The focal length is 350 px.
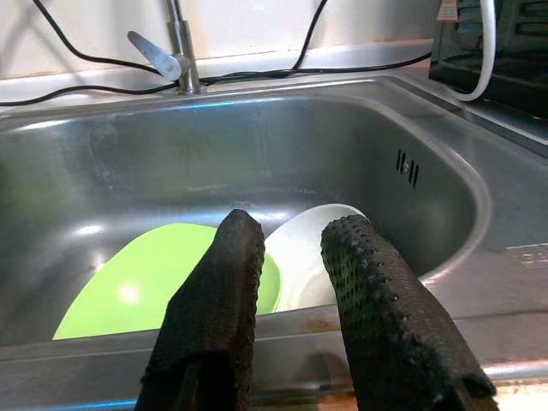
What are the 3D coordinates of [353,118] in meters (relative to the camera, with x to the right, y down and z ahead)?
(0.088, -0.091, 0.393)

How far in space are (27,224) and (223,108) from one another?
287mm

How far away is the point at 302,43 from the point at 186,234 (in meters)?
0.319

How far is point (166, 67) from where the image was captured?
41.5cm

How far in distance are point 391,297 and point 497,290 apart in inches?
3.48

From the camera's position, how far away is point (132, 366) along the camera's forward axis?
0.353 feet

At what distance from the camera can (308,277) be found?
37.9 centimetres

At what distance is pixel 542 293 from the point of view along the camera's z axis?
0.124m

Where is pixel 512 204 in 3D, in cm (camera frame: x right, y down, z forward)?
(12.5, 0.3, 18.0)

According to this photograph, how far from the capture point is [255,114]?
440 mm

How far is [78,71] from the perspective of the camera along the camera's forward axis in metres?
0.504

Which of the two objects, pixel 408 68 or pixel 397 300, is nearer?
pixel 397 300

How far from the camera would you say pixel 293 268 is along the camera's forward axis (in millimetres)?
386

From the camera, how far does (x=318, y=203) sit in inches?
18.31

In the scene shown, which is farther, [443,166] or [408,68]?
[408,68]

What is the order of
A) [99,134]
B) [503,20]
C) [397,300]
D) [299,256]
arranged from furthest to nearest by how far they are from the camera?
[99,134]
[299,256]
[503,20]
[397,300]

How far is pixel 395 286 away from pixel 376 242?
0.017 metres

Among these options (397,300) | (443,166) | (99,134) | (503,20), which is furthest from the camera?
(99,134)

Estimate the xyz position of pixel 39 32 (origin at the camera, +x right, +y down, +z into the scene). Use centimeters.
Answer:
(-33.4, -23.2, 47.8)

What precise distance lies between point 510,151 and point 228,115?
1.031ft

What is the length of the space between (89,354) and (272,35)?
18.84 inches

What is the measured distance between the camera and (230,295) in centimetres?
6.6

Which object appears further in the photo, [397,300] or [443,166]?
[443,166]
